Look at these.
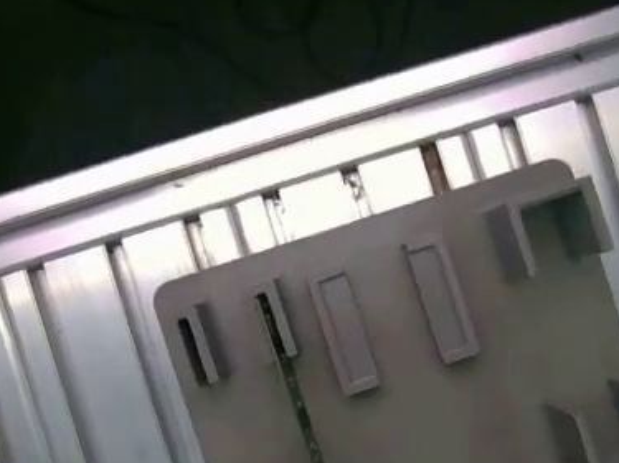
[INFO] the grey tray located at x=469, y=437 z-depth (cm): 30
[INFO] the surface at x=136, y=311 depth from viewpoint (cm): 32
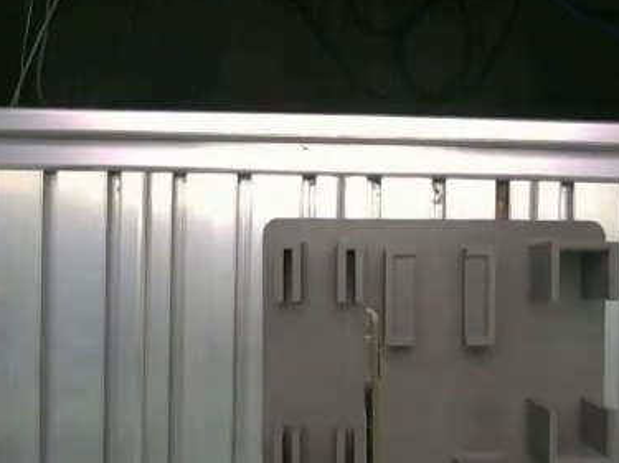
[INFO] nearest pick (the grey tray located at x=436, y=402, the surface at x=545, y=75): grey tray located at x=436, y=402
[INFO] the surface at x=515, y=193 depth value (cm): 40
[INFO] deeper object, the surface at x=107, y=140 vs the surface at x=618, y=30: surface at x=618, y=30
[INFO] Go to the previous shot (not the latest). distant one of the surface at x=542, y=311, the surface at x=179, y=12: surface at x=179, y=12
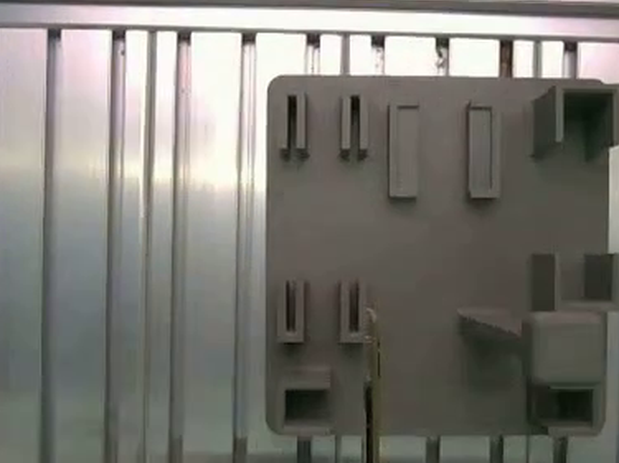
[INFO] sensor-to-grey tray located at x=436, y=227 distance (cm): 39
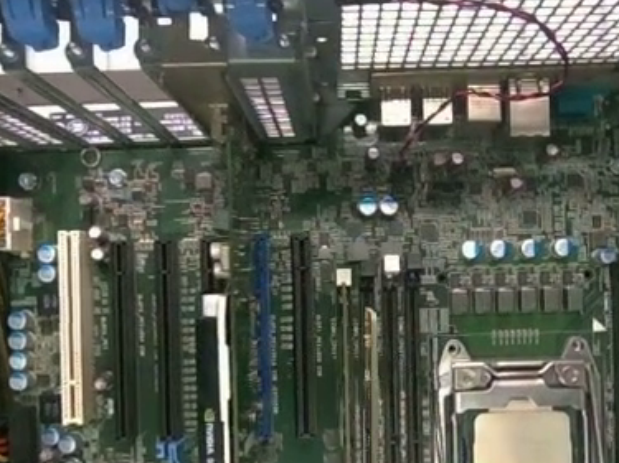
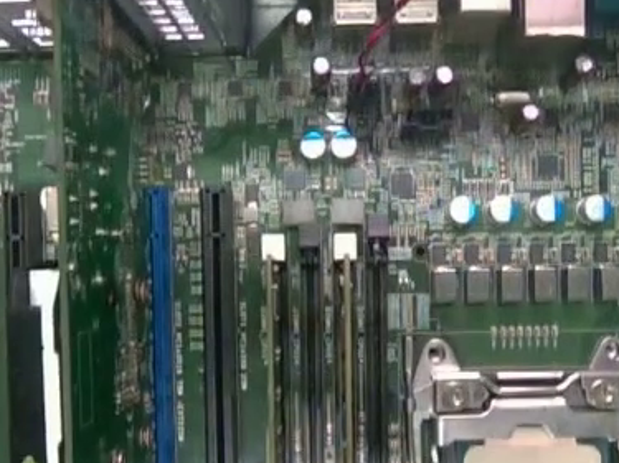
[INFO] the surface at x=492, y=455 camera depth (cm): 19
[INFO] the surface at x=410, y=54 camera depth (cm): 21
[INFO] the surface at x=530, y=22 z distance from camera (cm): 18
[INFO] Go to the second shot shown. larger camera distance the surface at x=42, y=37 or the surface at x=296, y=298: surface at x=42, y=37
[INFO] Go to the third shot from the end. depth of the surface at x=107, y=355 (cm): 40
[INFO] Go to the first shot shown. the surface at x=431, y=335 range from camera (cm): 30
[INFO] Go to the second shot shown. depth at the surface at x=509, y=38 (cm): 123
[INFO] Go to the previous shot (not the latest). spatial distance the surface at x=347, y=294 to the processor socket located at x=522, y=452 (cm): 10
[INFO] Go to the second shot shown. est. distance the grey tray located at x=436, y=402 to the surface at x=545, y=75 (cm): 100
